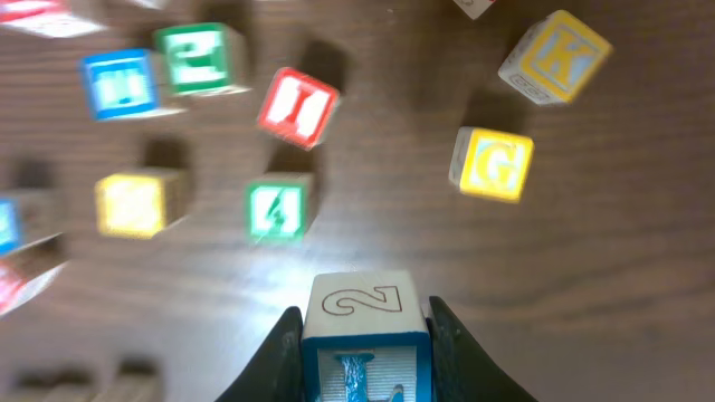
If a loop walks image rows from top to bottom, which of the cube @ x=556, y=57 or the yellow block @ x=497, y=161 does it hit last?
The yellow block
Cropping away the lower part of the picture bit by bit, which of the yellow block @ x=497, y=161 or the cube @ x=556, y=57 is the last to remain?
The cube
